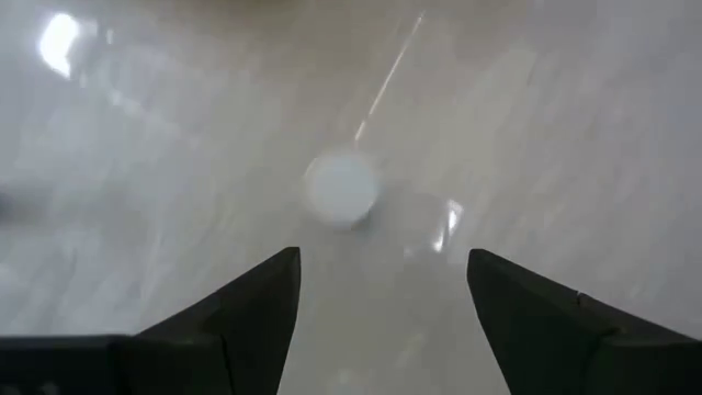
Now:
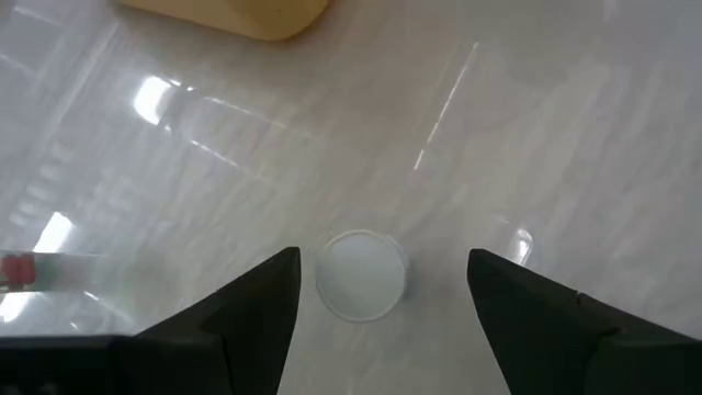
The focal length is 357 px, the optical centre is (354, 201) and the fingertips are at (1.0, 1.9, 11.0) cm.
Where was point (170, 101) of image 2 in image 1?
[85, 47]
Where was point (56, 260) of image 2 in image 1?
[3, 197]
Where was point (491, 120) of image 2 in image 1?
[431, 89]
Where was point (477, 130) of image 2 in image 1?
[418, 97]
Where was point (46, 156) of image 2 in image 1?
out of view
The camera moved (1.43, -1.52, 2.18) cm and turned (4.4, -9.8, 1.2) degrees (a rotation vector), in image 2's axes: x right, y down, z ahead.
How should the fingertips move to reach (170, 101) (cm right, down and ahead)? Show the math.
Match in image 1: (85, 47)
Lens distortion: small
Without the rotation = (85, 47) rotated by (-4.4, 9.8, -1.2) degrees = (174, 96)
Disparity in y = 96 - 101 = -5 px, too small to triangulate
Depth ≈ 20.8 cm
Right of the camera = (x - centre x) × depth / focal length = (170 - 354) × 20.8 / 357 = -10.7 cm
Down from the camera = (y - centre y) × depth / focal length = (101 - 201) × 20.8 / 357 = -5.8 cm
From the fingertips = (right, down, depth) - fingertips = (-10.7, -5.8, 20.8) - (1.0, 1.9, 11.0) = (-11.7, -7.7, 9.8) cm
Between the fingers? no
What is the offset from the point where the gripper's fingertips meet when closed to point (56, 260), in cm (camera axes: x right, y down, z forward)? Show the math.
Match in image 1: (3, 197)
Lens distortion: small
Without the rotation = (3, 197) rotated by (-4.4, 9.8, -1.2) degrees = (106, 229)
Disparity in x = 106 - 56 = 50 px
Pixels from centre = 106 - 354 = -248 px
Depth = (focal length × move right - pixels from centre × move ahead) / disparity = (357 × 1.43 - (-248) × 2.18) / 50 = (510.51 - (-540.64)) / 50 = 1051.15 / 50 = 21.0 cm
Right of the camera ≈ -17.8 cm
Down from the camera ≈ 3.6 cm
From the fingertips = (right, down, depth) - fingertips = (-17.8, 3.6, 21.0) - (1.0, 1.9, 11.0) = (-18.8, 1.7, 10.0) cm
Between the fingers? no
